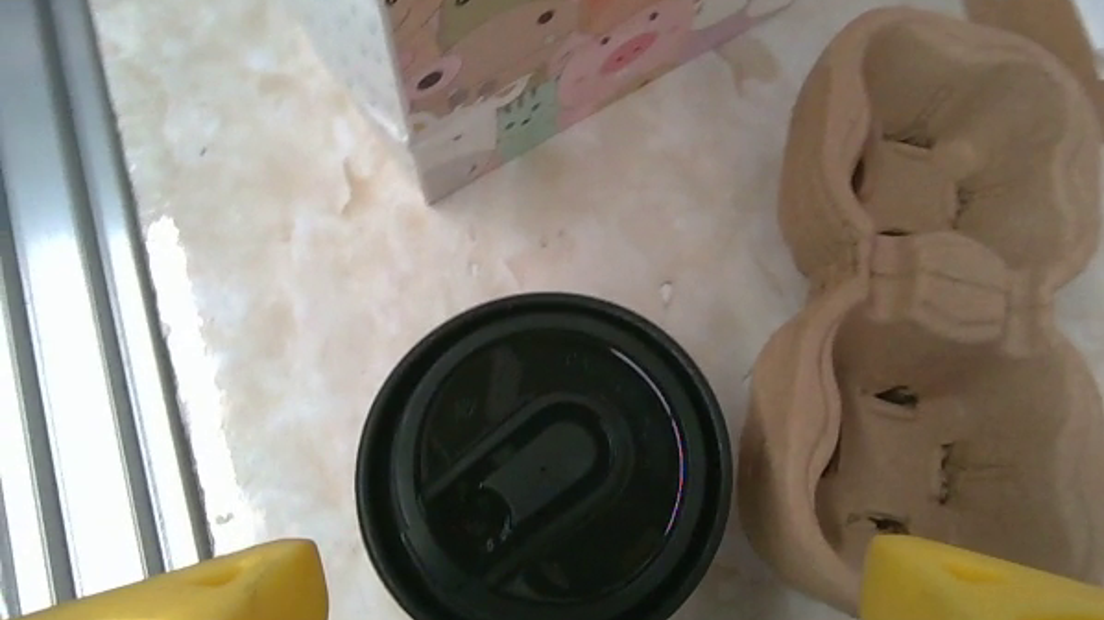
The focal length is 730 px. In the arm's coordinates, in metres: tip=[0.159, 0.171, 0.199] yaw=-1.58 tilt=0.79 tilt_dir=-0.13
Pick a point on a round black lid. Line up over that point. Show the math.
Round black lid: at (543, 460)
Spot straight below the gripper: (551, 564)
Gap right in the image ~ -0.002 m
Gap up in the image ~ 0.023 m
Image right, in the arm's axes = (cos(yaw), sin(yaw)) = (cos(-1.58), sin(-1.58)) = (-0.009, -1.000)
Image up, in the arm's axes = (-sin(yaw), cos(yaw)) = (1.000, -0.009)
Move = gap right * image right + gap up * image up = -0.002 * (-0.009, -1.000) + 0.023 * (1.000, -0.009) = (0.023, 0.002) m
Goal = tip + move = (0.159, 0.171) + (0.023, 0.002) = (0.182, 0.173) m
Length of the move = sqrt(0.023**2 + 0.002**2) = 0.023 m
Lined up already (within 0.02 m)? 0.023 >= 0.02, so no
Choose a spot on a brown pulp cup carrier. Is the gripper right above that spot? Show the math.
Brown pulp cup carrier: at (925, 405)
Spot straight below the gripper: (551, 564)
Gap right in the image ~ 0.142 m
Gap up in the image ~ 0.052 m
Image right, in the arm's axes = (cos(yaw), sin(yaw)) = (cos(-1.58), sin(-1.58)) = (-0.009, -1.000)
Image up, in the arm's axes = (-sin(yaw), cos(yaw)) = (1.000, -0.009)
Move = gap right * image right + gap up * image up = 0.142 * (-0.009, -1.000) + 0.052 * (1.000, -0.009) = (0.051, -0.142) m
Goal = tip + move = (0.159, 0.171) + (0.051, -0.142) = (0.210, 0.029) m
Length of the move = sqrt(0.051**2 + (-0.142)**2) = 0.151 m
Lined up (within 0.02 m)? 0.151 >= 0.02, so no
